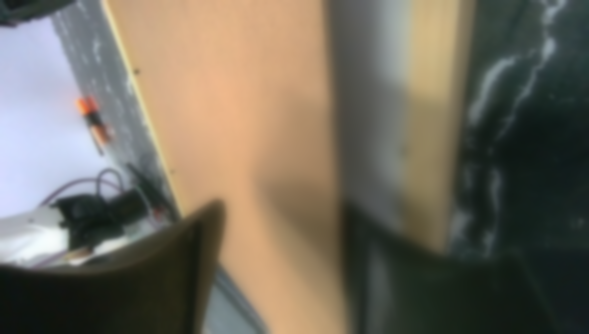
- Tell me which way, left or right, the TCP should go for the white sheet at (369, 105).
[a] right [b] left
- a
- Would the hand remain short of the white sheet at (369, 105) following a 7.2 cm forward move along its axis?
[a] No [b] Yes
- a
